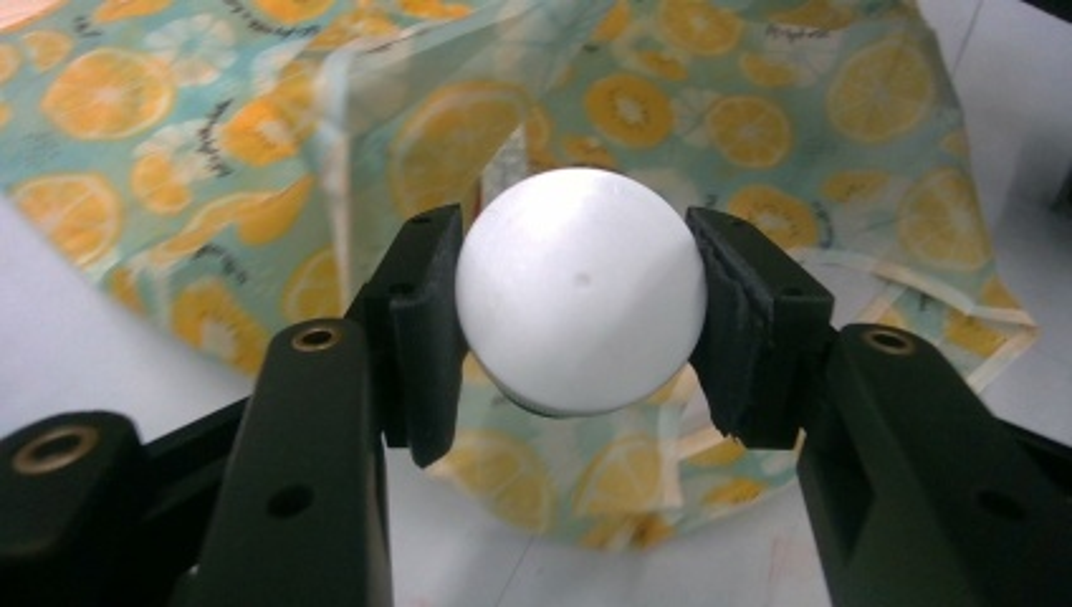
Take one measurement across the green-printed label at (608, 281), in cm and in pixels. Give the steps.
Actual size ≈ 3.8 cm
Opposite edges: (463, 330), (698, 251)
Size in pixels = √((698 - 463)² + (330 - 251)²) = 248 px
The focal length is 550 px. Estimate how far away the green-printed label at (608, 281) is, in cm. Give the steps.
Distance from the camera = focal length × actual size / size in pixels = 550 × 3.8 / 248 = 8.4 cm
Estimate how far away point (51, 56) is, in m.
0.26
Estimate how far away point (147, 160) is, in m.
0.24
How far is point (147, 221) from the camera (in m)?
0.23
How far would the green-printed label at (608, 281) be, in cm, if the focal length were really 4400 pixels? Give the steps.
Distance from the camera = focal length × actual size / size in pixels = 4400 × 3.8 / 248 = 67.4 cm
